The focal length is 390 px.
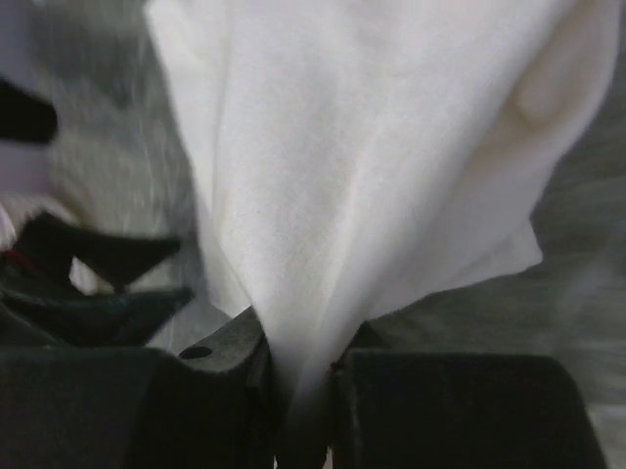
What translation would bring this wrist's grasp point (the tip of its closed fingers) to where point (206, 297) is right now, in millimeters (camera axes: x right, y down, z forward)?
(-106, 45, 224)

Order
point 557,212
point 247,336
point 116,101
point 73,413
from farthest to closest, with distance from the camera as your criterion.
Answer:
point 116,101, point 557,212, point 247,336, point 73,413

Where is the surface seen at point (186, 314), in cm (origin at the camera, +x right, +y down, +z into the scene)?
(-14.4, 8.7, 40.9)

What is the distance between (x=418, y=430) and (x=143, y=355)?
0.024 m

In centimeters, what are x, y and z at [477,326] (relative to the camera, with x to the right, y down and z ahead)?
(8.2, 4.9, 20.1)

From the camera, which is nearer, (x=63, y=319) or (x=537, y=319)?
(x=537, y=319)

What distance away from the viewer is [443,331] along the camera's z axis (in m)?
0.214

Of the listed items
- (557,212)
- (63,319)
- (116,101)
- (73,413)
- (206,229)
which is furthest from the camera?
(116,101)

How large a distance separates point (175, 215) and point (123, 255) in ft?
0.197

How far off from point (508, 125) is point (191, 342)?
0.378 metres

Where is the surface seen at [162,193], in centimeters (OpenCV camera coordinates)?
(-15.9, -3.9, 38.5)

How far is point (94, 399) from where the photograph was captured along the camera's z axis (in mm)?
31

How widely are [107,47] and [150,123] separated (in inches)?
4.15

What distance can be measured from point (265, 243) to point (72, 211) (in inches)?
22.95

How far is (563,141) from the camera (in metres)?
0.154

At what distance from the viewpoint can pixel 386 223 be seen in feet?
0.396

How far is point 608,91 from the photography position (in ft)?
0.479

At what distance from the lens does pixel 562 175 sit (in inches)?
6.36

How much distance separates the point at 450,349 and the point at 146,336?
0.223 m

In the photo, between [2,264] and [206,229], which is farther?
[206,229]

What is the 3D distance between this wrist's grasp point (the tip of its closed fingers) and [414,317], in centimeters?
10.2

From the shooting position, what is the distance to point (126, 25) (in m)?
0.361

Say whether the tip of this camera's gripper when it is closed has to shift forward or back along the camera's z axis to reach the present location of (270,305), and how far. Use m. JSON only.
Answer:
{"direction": "back", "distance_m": 0.045}

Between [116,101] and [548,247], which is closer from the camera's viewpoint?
[548,247]

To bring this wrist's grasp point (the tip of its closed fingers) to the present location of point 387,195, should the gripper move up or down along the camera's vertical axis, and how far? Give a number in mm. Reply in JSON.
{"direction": "up", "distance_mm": 30}

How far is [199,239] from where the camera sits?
36.0 centimetres

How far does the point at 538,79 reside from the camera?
146mm
